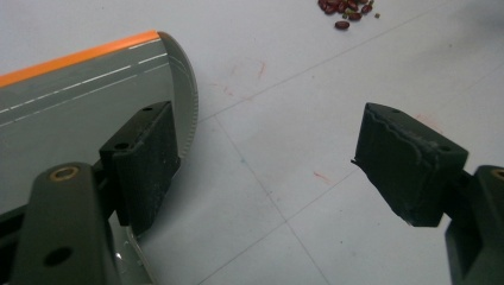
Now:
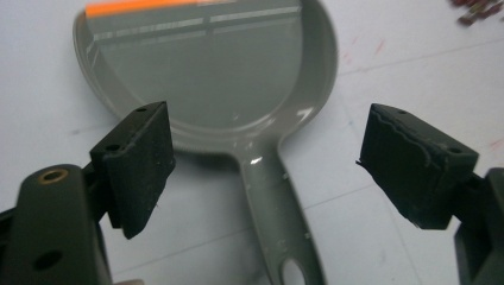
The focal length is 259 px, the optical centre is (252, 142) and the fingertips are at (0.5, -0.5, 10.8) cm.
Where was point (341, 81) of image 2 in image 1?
[225, 117]
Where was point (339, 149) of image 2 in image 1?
[234, 194]
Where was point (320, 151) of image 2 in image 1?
[212, 204]
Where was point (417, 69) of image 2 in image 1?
[305, 83]
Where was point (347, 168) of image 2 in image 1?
[248, 214]
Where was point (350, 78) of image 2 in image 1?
[234, 112]
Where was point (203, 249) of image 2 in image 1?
out of view
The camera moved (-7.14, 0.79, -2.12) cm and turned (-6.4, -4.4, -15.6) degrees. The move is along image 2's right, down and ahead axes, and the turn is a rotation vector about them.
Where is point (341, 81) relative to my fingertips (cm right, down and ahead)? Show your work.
Same point in image 1: (225, 117)
Lens distortion: small
Without the rotation = (225, 117) rotated by (6.4, 4.4, 15.6) degrees = (256, 84)
Parallax in x = 256 − 341 = -85 px
Pixels from centre = 256 − 252 = 4 px
Depth = (focal length × move right − pixels from centre × move ahead) / parallax = (259 × (-7.14) − 4 × (-2.12)) / (-85) = (-1849.26 − (-8.48)) / (-85) = -1840.78 / (-85) = 21.7 cm
Right of the camera = (x − centre x) × depth / focal length = (341 − 252) × 21.7 / 259 = 7.5 cm
Down from the camera = (y − centre y) × depth / focal length = (81 − 142) × 21.7 / 259 = -5.1 cm
Offset = (right, down, depth) − fingertips = (7.5, -5.1, 21.7) − (0.5, -0.5, 10.8) = (7.0, -4.6, 10.9) cm
If I closed now, would that point be between the fingertips? no
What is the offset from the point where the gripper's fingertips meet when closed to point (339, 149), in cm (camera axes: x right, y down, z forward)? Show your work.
Same point in image 1: (234, 194)
Lens distortion: small
Without the rotation = (234, 194) rotated by (6.4, 4.4, 15.6) degrees = (245, 161)
Parallax in x = 245 − 339 = -94 px
Pixels from centre = 245 − 252 = -7 px
Depth = (focal length × move right − pixels from centre × move ahead) / parallax = (259 × (-7.14) − (-7) × (-2.12)) / (-94) = (-1849.26 − 14.84) / (-94) = -1864.1 / (-94) = 19.8 cm
Right of the camera = (x − centre x) × depth / focal length = (339 − 252) × 19.8 / 259 = 6.7 cm
Down from the camera = (y − centre y) × depth / focal length = (149 − 142) × 19.8 / 259 = 0.5 cm
Offset = (right, down, depth) − fingertips = (6.7, 0.5, 19.8) − (0.5, -0.5, 10.8) = (6.2, 1.0, 9.0) cm
If I closed now, would that point be between the fingertips? no
